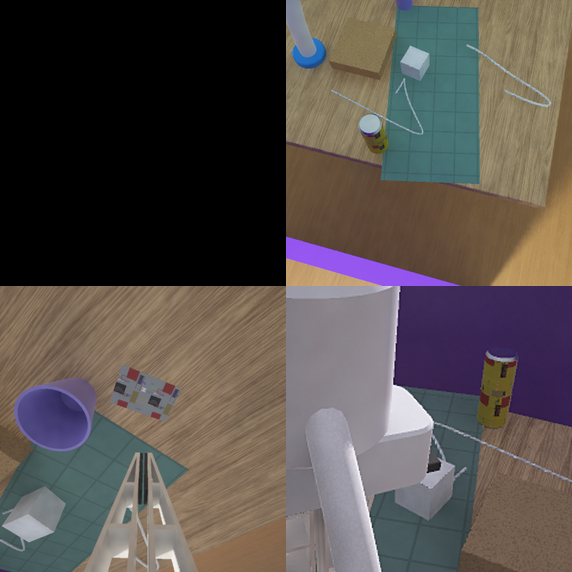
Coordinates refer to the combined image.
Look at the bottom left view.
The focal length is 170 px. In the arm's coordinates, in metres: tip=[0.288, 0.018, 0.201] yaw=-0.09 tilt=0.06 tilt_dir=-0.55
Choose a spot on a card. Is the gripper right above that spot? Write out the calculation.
Card: at (144, 393)
Going straight down, the gripper lands at: (139, 395)
Offset right in the picture ≈ 0.007 m
Offset up in the picture ≈ 0.002 m
Picture right, in the arm's axes = (cos(yaw), sin(yaw)) = (cos(-0.09), sin(-0.09)) = (0.996, -0.090)
Picture up, in the arm's axes = (-sin(yaw), cos(yaw)) = (0.090, 0.996)
Move = offset right × picture right + offset up × picture up = 0.007 × (0.996, -0.090) + 0.002 × (0.090, 0.996) = (0.007, 0.001) m
New position = tip + move = (0.288, 0.018) + (0.007, 0.001) = (0.295, 0.019) m
Distance to move = √(0.007² + 0.001²) = 0.007 m
Lined up (within 0.02 m)? 0.007 < 0.02, so yes
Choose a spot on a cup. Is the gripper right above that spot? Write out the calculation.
Cup: at (56, 413)
Going straight down, the gripper lands at: (139, 395)
Offset right in the picture ≈ -0.103 m
Offset up in the picture ≈ -0.014 m
Picture right, in the arm's axes = (cos(yaw), sin(yaw)) = (cos(-0.09), sin(-0.09)) = (0.996, -0.090)
Picture up, in the arm's axes = (-sin(yaw), cos(yaw)) = (0.090, 0.996)
Move = offset right × picture right + offset up × picture up = -0.103 × (0.996, -0.090) + (-0.014) × (0.090, 0.996) = (-0.104, -0.005) m
New position = tip + move = (0.288, 0.018) + (-0.104, -0.005) = (0.184, 0.013) m
Distance to move = √((-0.104)² + (-0.005)²) = 0.104 m
Lined up (within 0.02 m)? 0.104 ≥ 0.02, so no
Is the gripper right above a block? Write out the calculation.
Block: at (35, 515)
Going straight down, the gripper lands at: (139, 395)
Offset right in the picture ≈ -0.165 m
Offset up in the picture ≈ -0.180 m
Picture right, in the arm's axes = (cos(yaw), sin(yaw)) = (cos(-0.09), sin(-0.09)) = (0.996, -0.090)
Picture up, in the arm's axes = (-sin(yaw), cos(yaw)) = (0.090, 0.996)
Move = offset right × picture right + offset up × picture up = -0.165 × (0.996, -0.090) + (-0.180) × (0.090, 0.996) = (-0.181, -0.164) m
New position = tip + move = (0.288, 0.018) + (-0.181, -0.164) = (0.107, -0.146) m
Distance to move = √((-0.181)² + (-0.164)²) = 0.244 m
Lined up (within 0.02 m)? 0.244 ≥ 0.02, so no
